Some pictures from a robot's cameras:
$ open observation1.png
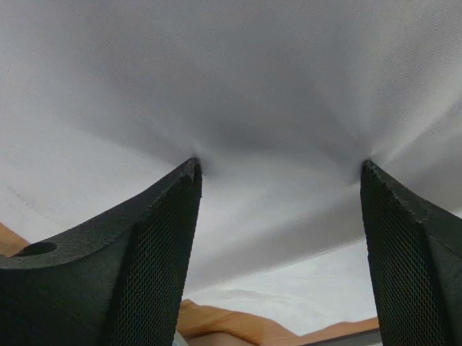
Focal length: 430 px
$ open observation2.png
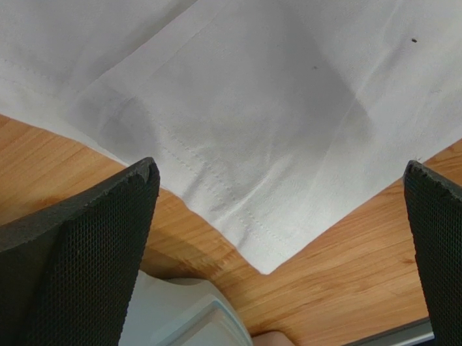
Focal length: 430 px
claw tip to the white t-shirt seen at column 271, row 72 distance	35 mm
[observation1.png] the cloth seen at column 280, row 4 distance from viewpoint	100 mm
